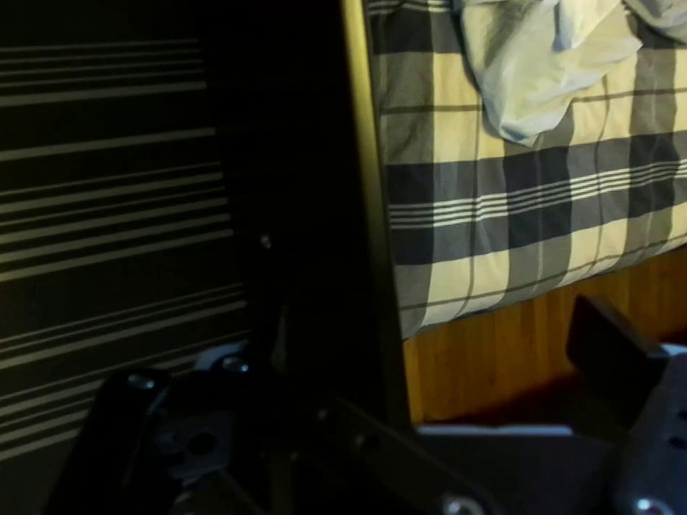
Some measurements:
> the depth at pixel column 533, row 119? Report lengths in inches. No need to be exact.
Around 33 in.
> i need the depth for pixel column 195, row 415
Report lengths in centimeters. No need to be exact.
Around 11 cm.
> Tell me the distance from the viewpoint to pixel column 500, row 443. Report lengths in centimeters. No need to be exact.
Around 10 cm.
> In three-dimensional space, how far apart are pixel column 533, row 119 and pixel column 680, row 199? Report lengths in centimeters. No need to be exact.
Around 48 cm.
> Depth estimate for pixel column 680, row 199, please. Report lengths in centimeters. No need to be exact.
Around 111 cm.
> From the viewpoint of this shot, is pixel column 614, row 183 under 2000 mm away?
Yes.
